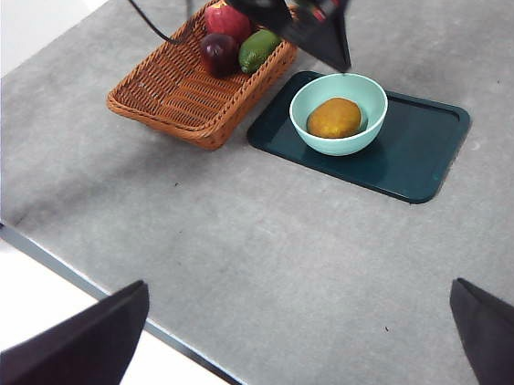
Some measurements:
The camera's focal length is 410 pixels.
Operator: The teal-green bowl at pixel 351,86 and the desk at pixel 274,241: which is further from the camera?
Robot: The teal-green bowl
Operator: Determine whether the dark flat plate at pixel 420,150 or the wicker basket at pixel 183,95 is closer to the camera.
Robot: The dark flat plate
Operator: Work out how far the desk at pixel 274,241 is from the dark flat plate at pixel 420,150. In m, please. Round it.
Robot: Roughly 0.22 m
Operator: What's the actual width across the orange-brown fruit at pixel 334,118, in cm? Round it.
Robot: Roughly 7 cm
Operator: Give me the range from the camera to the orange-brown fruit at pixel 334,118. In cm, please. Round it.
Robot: Roughly 51 cm
